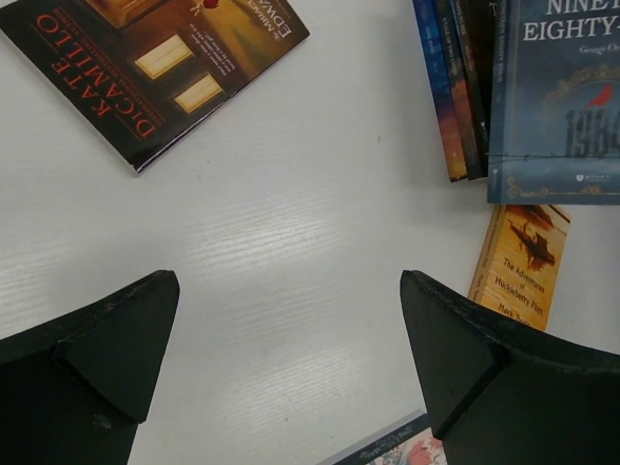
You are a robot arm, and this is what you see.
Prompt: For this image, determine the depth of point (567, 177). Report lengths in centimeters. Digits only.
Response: 33.6

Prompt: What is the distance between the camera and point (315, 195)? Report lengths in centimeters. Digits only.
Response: 36.2

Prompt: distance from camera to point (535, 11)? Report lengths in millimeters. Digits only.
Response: 323

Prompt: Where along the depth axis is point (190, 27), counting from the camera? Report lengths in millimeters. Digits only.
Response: 309

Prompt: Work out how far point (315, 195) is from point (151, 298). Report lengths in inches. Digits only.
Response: 9.8

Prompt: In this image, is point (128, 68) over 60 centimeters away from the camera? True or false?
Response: False.

